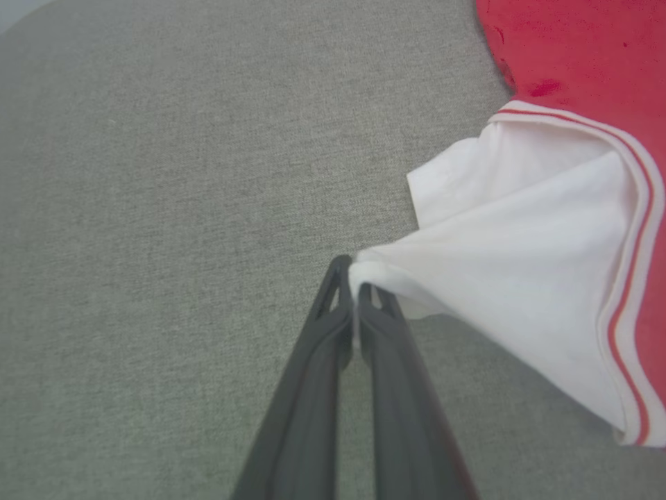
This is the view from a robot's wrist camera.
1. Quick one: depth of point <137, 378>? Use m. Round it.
0.15
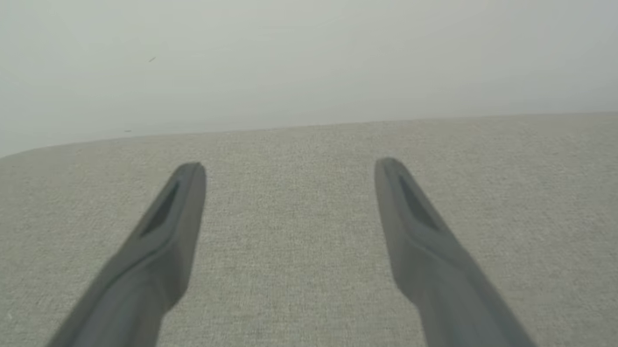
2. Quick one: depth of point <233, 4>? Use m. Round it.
0.57
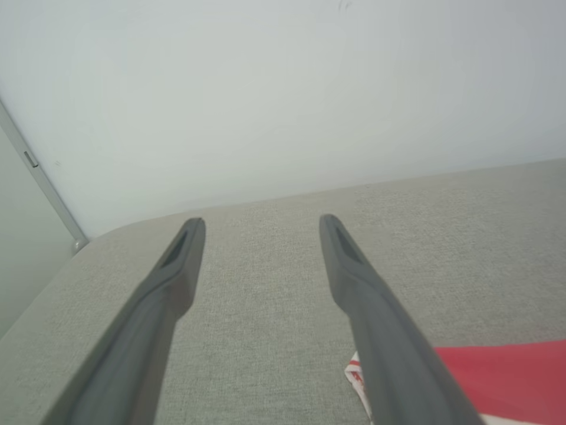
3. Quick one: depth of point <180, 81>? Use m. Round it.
0.53
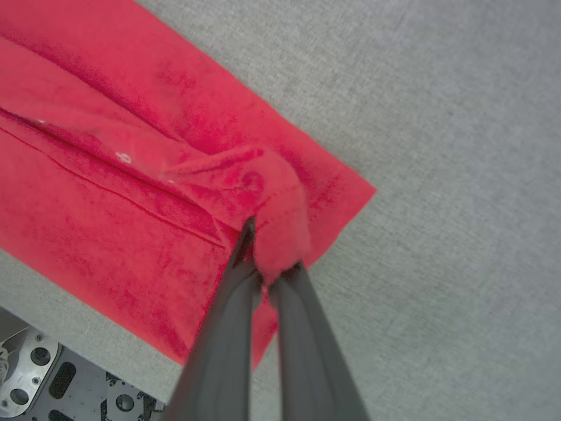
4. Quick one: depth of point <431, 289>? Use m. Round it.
0.16
